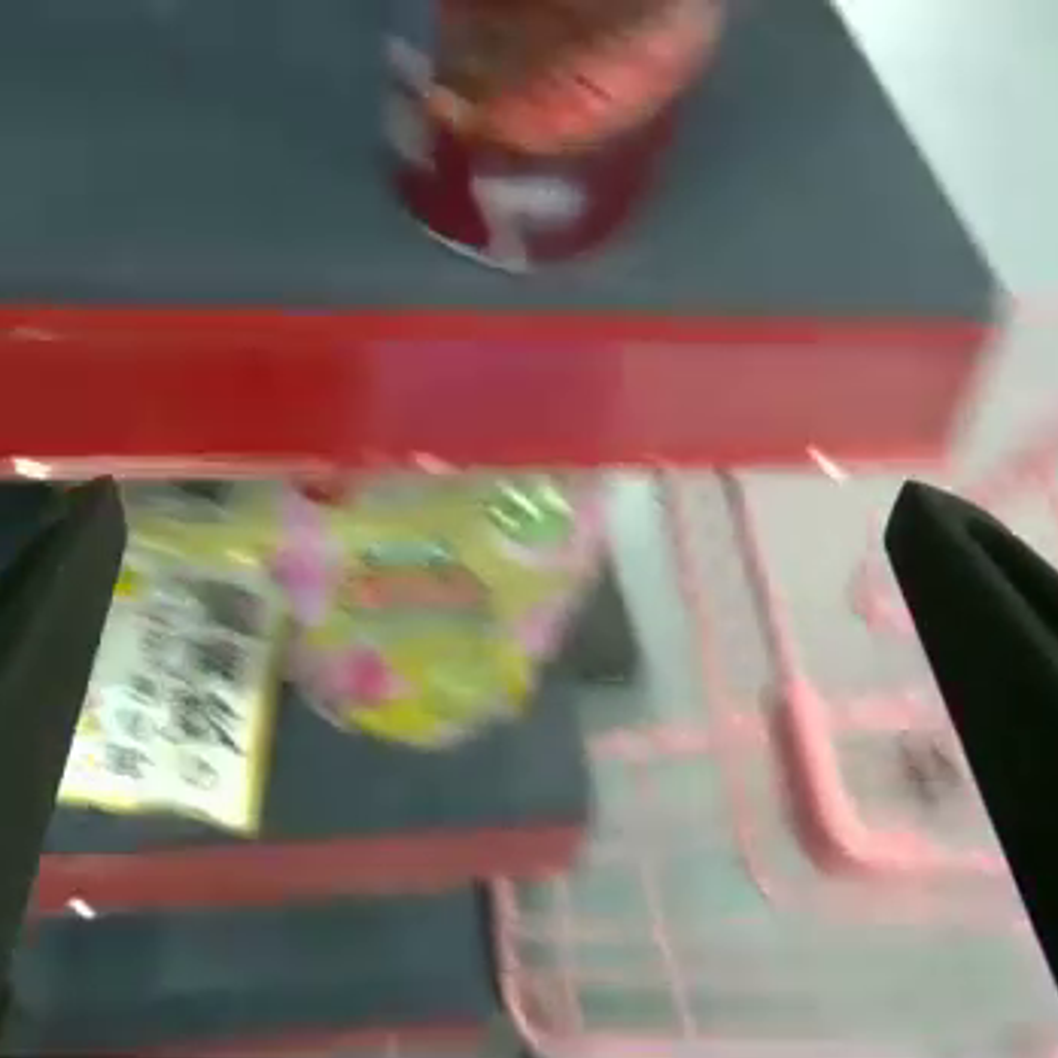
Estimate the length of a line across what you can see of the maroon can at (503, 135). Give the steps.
Real span ≈ 6.4 cm
Edges: (390, 135), (670, 135)
Apparent span = 670 - 390 = 280 px
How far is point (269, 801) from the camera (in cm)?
58.0
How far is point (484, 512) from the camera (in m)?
0.491
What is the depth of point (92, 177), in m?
0.243
